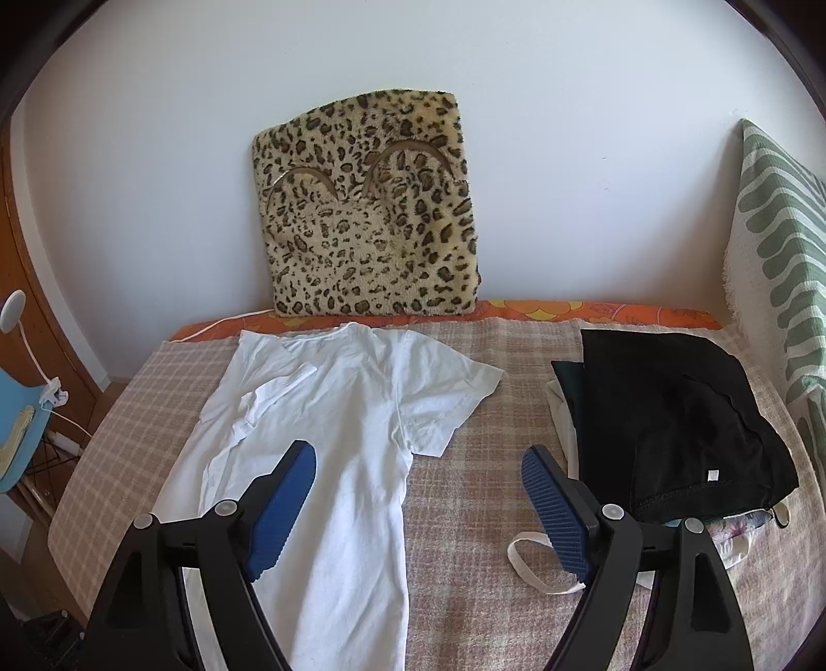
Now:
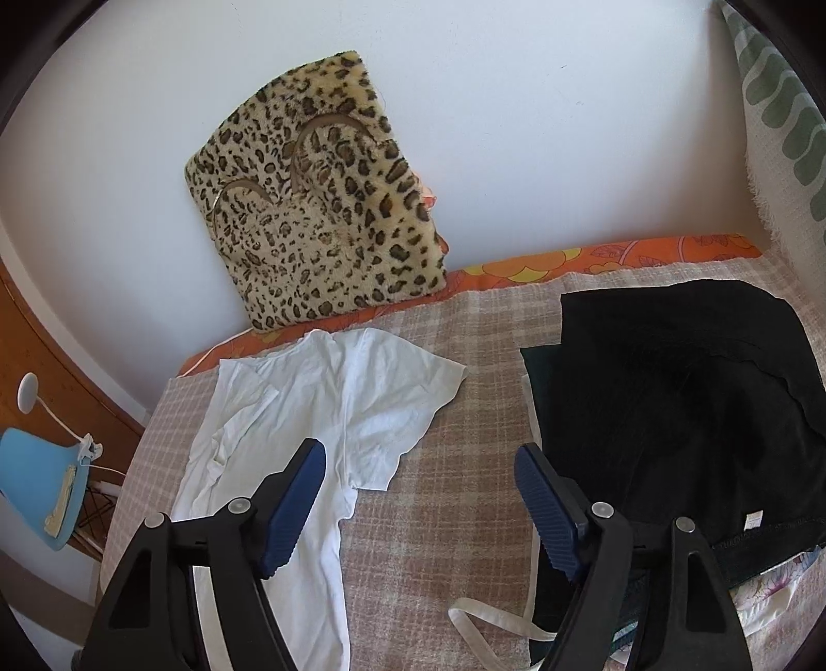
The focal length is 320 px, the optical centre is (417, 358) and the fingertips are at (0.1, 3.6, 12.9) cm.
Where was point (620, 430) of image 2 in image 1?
[627, 413]
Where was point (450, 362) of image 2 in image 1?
[489, 366]
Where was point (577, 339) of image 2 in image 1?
[597, 358]
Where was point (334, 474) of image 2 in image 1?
[391, 441]
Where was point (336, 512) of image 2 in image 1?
[402, 470]
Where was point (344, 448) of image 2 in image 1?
[399, 421]
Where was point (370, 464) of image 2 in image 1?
[427, 434]
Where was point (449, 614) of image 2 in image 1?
[506, 552]
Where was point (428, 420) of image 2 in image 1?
[473, 407]
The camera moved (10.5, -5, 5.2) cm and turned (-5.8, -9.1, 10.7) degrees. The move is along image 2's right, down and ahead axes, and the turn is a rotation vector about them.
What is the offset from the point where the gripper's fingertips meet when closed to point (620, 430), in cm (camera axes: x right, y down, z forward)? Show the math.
Match in image 1: (627, 413)
Lens distortion: too large to triangulate
Estimated depth: about 13.9 cm
Right of the camera: about 10.6 cm
Down from the camera: about 3.8 cm
Offset = (right, down, depth) - fingertips = (10.6, 3.8, 13.9) - (0.1, 3.6, 12.9) = (10.5, 0.2, 1.0) cm
If I closed now, would that point be between the fingertips? no
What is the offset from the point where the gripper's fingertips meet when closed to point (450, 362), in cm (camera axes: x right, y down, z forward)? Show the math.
Match in image 1: (489, 366)
Lens distortion: small
Corrected for the turn = (489, 366) rotated by (5.8, 9.1, -10.7) degrees = (542, 314)
Disparity in x = 542 - 450 = 92 px
Pixels from centre = 542 - 417 = 125 px
Depth = (focal length * move right - pixels from centre * move ahead) / disparity = (320 * 10.5 - 125 * 5.2) / 92 = (3360 - 650) / 92 = 2710 / 92 = 29.5 cm
Right of the camera = (x - centre x) * depth / focal length = (450 - 417) * 29.5 / 320 = 3.0 cm
Down from the camera = (y - centre y) * depth / focal length = (362 - 358) * 29.5 / 320 = 0.4 cm
Offset = (right, down, depth) - fingertips = (3.0, 0.4, 29.5) - (0.1, 3.6, 12.9) = (2.9, -3.2, 16.6) cm
If I closed now, would that point be between the fingertips? no
